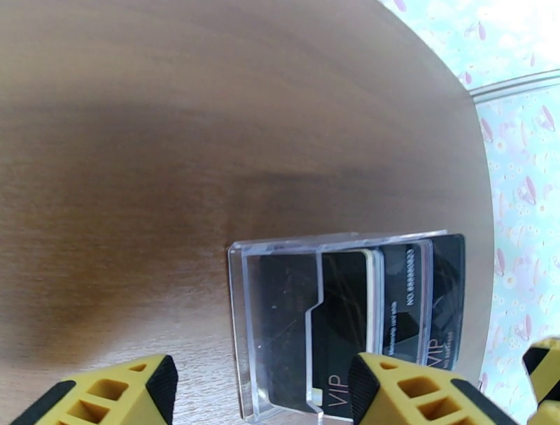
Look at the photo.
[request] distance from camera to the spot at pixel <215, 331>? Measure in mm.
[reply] 136
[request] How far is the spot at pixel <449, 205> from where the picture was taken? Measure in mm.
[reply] 303
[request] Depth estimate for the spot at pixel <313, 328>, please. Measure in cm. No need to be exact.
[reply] 13
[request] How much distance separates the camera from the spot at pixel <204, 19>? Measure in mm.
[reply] 140
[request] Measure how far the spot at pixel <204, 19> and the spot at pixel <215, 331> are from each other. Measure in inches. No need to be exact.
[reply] 7
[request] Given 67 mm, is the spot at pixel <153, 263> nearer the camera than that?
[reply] no
